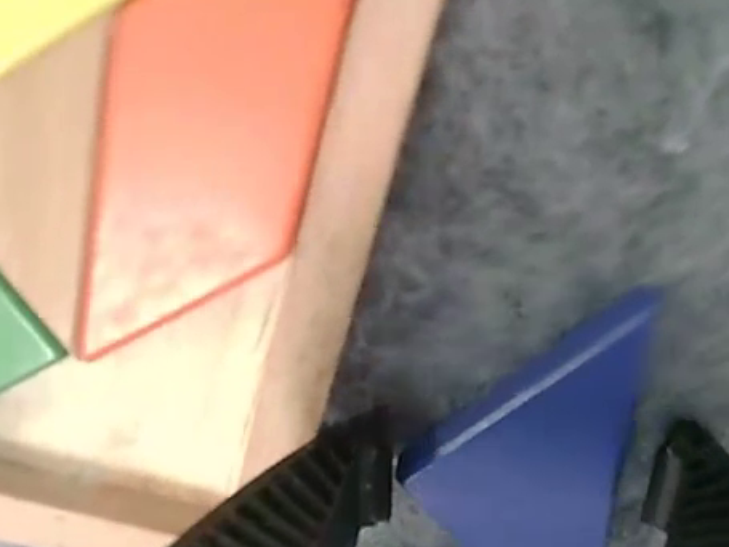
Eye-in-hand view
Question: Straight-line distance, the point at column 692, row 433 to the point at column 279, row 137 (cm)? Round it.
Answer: Roughly 8 centimetres.

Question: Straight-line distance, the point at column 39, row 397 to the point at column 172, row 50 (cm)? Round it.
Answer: Roughly 6 centimetres.

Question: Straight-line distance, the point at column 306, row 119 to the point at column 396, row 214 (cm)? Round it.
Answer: Roughly 2 centimetres.

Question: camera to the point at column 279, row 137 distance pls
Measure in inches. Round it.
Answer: 4 inches from the camera.

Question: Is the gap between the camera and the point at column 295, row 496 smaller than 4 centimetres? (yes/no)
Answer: no

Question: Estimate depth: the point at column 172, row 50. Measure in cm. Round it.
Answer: Looks like 10 centimetres.

